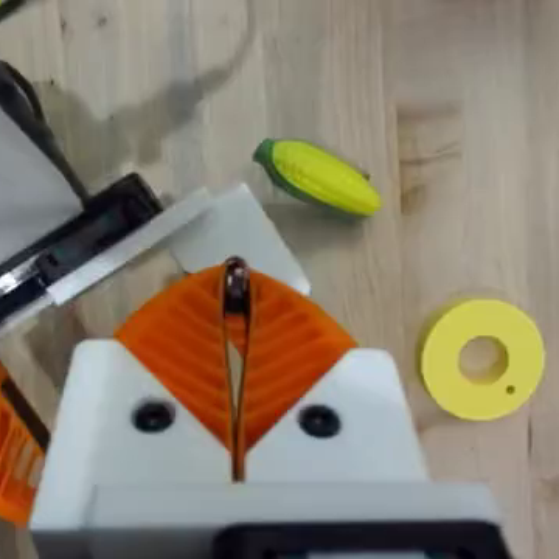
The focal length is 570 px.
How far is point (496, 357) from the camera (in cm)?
41.7
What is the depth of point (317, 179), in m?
0.37
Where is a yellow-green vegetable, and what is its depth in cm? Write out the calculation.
Pixel: (319, 176)
Opposite edges: (255, 149), (380, 203)
Span in the image = √((380 − 255)² + (203 − 149)²) = 136 px
Physical span ≈ 9.3 cm
Depth = focal length × physical span / span in the image = 570 × 9.3 / 136 = 39.0 cm
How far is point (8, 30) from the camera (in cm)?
38.9
